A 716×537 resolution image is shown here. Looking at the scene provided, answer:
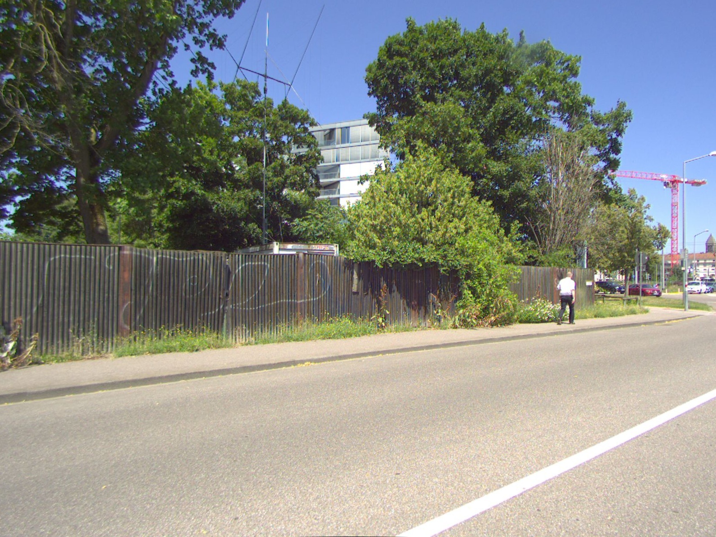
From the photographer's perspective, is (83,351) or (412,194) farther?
(412,194)

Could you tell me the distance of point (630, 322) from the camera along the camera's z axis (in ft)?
54.6

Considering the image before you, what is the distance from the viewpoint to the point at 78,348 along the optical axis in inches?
319

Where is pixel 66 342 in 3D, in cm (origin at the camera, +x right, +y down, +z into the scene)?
(-536, 131, 806)

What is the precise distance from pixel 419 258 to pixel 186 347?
710 cm

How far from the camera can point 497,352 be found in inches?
355

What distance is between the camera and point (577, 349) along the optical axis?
963cm

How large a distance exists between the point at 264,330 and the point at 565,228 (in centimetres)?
1571

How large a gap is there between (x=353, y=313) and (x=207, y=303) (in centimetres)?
409

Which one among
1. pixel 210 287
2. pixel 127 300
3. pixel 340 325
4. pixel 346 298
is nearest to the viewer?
pixel 127 300

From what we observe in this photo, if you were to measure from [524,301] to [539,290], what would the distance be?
259 centimetres

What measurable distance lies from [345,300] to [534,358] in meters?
5.13

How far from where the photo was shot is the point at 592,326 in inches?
589

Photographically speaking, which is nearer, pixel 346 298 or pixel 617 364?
pixel 617 364

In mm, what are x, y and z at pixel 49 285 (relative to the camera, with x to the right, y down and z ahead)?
(-5627, 292, 7980)

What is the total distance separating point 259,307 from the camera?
1039cm

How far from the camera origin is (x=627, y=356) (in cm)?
865

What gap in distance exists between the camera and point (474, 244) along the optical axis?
1532 centimetres

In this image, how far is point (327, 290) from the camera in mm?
11602

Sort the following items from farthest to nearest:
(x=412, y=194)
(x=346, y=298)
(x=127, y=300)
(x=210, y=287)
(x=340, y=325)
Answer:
(x=412, y=194) → (x=346, y=298) → (x=340, y=325) → (x=210, y=287) → (x=127, y=300)

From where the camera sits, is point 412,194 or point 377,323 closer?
point 377,323

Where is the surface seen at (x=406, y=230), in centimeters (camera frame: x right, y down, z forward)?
(186, -140, 1691)

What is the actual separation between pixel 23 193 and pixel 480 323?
17751 mm
